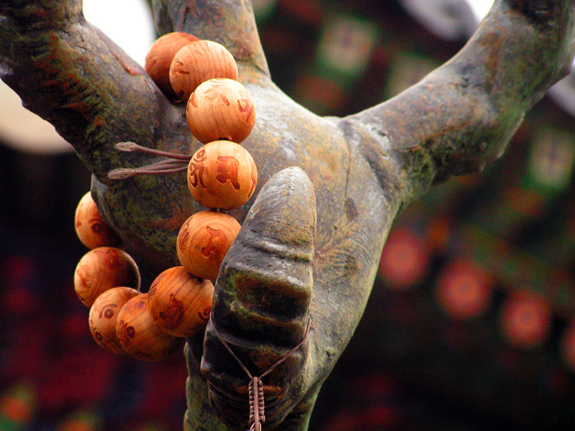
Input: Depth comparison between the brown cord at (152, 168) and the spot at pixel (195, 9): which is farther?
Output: The spot at pixel (195, 9).
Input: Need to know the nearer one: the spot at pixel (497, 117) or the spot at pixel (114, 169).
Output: The spot at pixel (114, 169).
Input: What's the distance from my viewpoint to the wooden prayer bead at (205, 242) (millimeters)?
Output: 248 mm.
